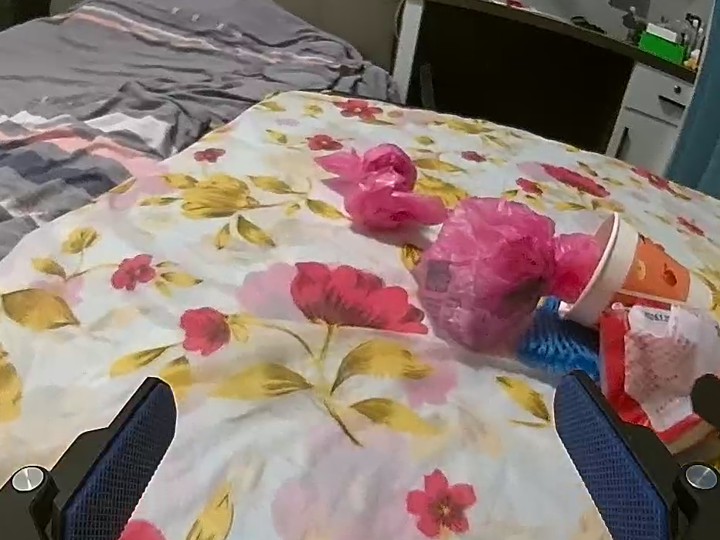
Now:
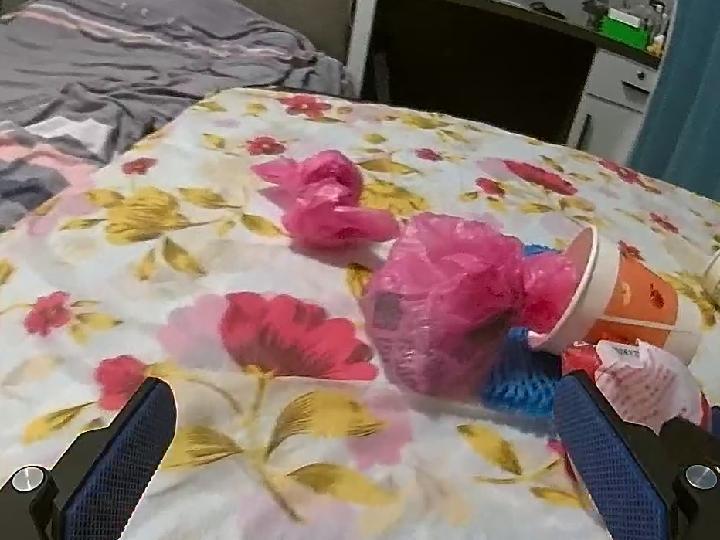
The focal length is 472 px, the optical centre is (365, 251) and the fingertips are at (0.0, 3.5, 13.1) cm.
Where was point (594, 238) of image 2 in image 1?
[615, 221]
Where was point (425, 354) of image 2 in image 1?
[470, 310]
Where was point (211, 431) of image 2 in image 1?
[284, 368]
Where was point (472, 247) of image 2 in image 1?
[511, 221]
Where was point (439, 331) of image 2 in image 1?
[482, 290]
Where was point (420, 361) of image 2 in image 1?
[466, 317]
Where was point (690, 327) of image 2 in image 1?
[701, 304]
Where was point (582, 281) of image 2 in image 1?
[603, 256]
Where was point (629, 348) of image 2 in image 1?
[660, 313]
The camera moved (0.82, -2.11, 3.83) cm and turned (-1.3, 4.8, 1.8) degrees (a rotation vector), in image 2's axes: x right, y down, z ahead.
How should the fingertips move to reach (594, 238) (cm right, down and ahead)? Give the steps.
Same point in image 1: (615, 221)
Lens distortion: too large to triangulate
Depth by eye ≈ 21.0 cm
Right of the camera ≈ 11.1 cm
Down from the camera ≈ -0.7 cm
Offset = (right, down, depth) - fingertips = (11.1, -0.7, 21.0) - (0.0, 3.5, 13.1) = (11.1, -4.2, 7.9) cm
Between the fingers? no
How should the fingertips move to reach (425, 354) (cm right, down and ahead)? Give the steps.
Same point in image 1: (470, 310)
Lens distortion: small
With the camera's turn undone = (470, 310) rotated by (1.3, -4.8, -1.8) degrees = (431, 296)
Parallax in y = 296 - 354 = -58 px
Pixels from centre = 296 - 251 = 45 px
Depth = (focal length × move down - pixels from centre × move ahead) / parallax = (472 × (-2.11) - 45 × 3.83) / (-58) = (-995.92 - 172.35) / (-58) = -1168.27 / (-58) = 20.1 cm
Right of the camera = (x - centre x) × depth / focal length = (425 - 365) × 20.1 / 472 = 2.6 cm
Down from the camera = (y - centre y) × depth / focal length = (354 - 251) × 20.1 / 472 = 4.4 cm
Offset = (right, down, depth) - fingertips = (2.6, 4.4, 20.1) - (0.0, 3.5, 13.1) = (2.6, 0.9, 7.0) cm
Between the fingers? no
